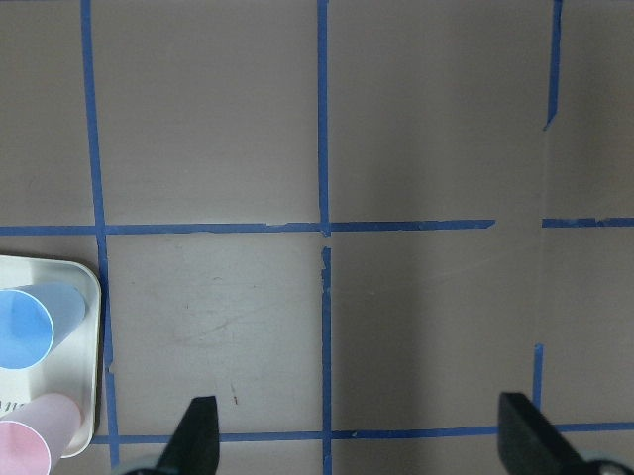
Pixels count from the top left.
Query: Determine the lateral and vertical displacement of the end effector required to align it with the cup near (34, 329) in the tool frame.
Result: The gripper should go 31.0 cm to the left and 6.9 cm down.
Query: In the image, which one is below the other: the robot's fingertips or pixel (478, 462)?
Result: In the image, pixel (478, 462) is below the robot's fingertips.
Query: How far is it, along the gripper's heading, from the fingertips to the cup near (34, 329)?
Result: About 31.1 cm.
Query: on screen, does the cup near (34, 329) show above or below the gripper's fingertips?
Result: In the frame, the cup near (34, 329) is above the gripper's fingertips.
